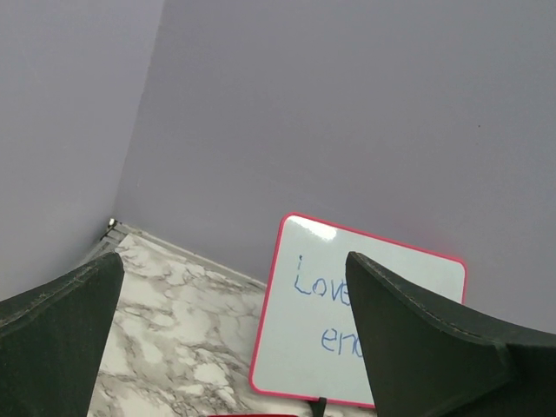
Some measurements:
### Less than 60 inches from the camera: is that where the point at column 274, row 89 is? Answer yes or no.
Yes.

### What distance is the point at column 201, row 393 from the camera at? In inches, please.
Approximately 22.2 inches.

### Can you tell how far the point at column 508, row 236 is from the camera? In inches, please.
Approximately 30.0 inches.

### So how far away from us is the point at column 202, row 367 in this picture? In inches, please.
Approximately 23.8 inches.

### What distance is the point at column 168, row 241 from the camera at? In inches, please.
Approximately 33.1 inches.

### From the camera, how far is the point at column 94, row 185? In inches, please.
Approximately 26.1 inches.

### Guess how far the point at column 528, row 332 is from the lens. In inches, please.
Approximately 3.1 inches.

